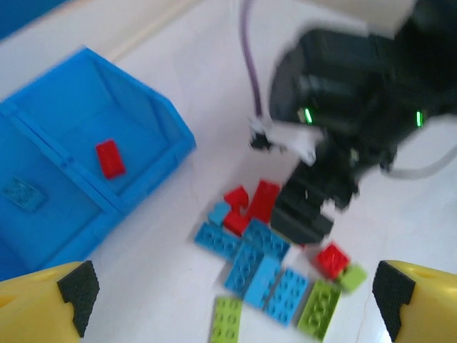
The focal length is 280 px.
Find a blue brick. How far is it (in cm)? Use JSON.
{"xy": [283, 304], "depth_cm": 34.0}
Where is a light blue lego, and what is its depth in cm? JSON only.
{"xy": [258, 234], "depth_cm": 38.4}
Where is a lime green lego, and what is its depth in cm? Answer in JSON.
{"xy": [321, 305], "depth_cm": 33.5}
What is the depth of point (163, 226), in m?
0.418
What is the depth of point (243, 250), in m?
0.374
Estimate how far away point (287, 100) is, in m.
0.197
